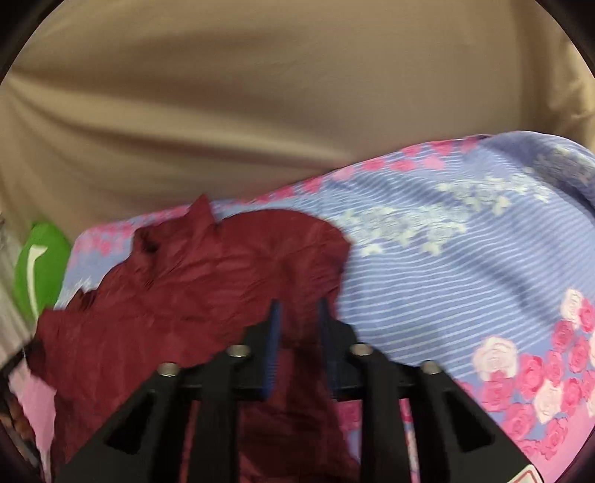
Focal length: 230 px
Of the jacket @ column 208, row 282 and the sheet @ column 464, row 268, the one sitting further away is the jacket.
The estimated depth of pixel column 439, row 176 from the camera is 19.4 cm.
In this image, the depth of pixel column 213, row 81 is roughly 18.4 cm.
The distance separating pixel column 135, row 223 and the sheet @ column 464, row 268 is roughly 47.4 cm.
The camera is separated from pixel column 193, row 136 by 23.5 cm.
